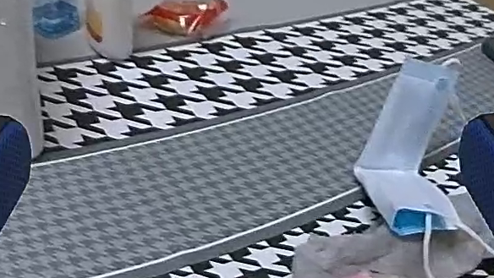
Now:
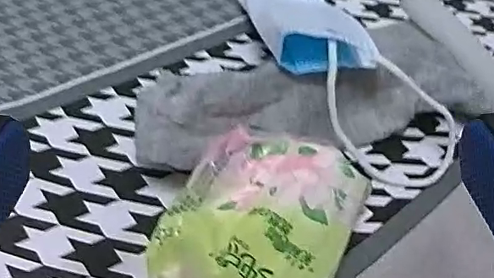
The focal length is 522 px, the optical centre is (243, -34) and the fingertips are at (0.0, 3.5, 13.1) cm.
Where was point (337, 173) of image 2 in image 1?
out of view
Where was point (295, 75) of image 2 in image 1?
[401, 236]
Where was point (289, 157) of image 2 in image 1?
out of view
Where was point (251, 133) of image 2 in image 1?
[371, 276]
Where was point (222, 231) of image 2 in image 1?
out of view
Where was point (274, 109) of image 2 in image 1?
[386, 259]
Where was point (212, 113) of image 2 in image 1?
[346, 263]
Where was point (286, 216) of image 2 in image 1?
out of view
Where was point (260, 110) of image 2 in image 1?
[377, 260]
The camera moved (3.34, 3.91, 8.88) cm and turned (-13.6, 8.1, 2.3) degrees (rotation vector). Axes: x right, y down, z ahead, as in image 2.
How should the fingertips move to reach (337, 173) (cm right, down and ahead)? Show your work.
Same point in image 1: out of view, so can't triangulate
Estimated depth ~ 16.2 cm
Right of the camera ~ 3.1 cm
Down from the camera ~ 6.9 cm
From the fingertips = (right, down, depth) - fingertips = (3.1, 6.9, 16.2) - (0.0, 3.5, 13.1) = (3.1, 3.4, 3.1) cm
Between the fingers? no
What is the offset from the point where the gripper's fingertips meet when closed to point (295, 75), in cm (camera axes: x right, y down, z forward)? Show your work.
Same point in image 1: (401, 236)
Lens distortion: too large to triangulate
Estimated depth ~ 19.9 cm
Right of the camera = (x - centre x) * depth / focal length = (295 - 243) * 19.9 / 522 = 2.0 cm
Down from the camera = (y - centre y) * depth / focal length = (75 - (-34)) * 19.9 / 522 = 4.2 cm
From the fingertips = (right, down, depth) - fingertips = (2.0, 4.2, 19.9) - (0.0, 3.5, 13.1) = (2.0, 0.7, 6.8) cm
Between the fingers? no
